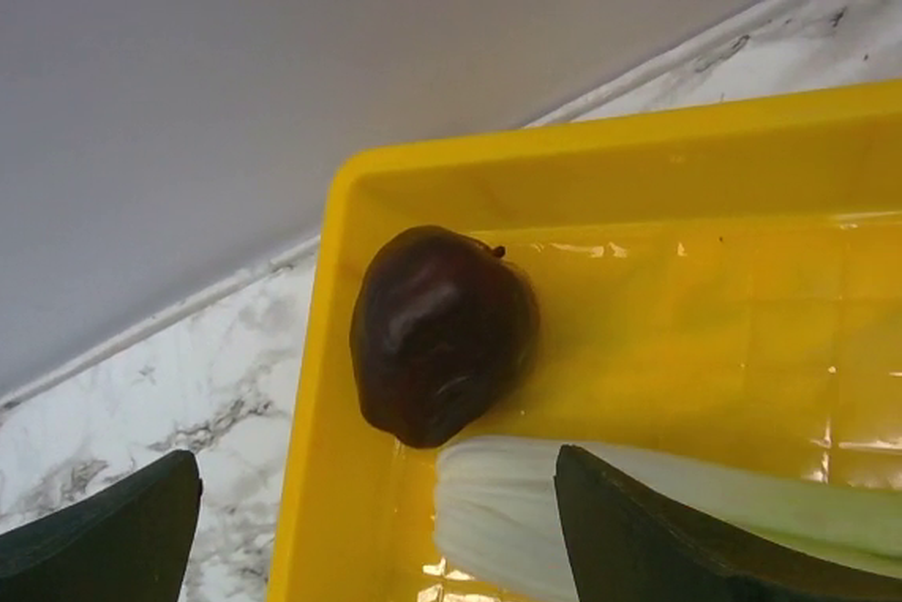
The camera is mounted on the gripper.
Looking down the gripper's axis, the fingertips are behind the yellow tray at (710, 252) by 4.3 inches.
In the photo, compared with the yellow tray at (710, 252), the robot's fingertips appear lower.
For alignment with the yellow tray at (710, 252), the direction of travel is right.
